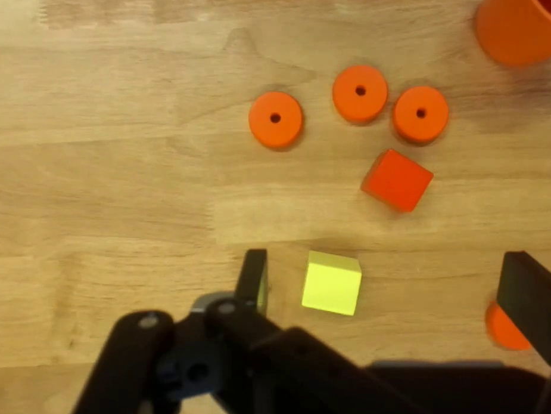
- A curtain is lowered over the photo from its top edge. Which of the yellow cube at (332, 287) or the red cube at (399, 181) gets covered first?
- The red cube.
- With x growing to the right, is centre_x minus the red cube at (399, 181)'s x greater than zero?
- No.
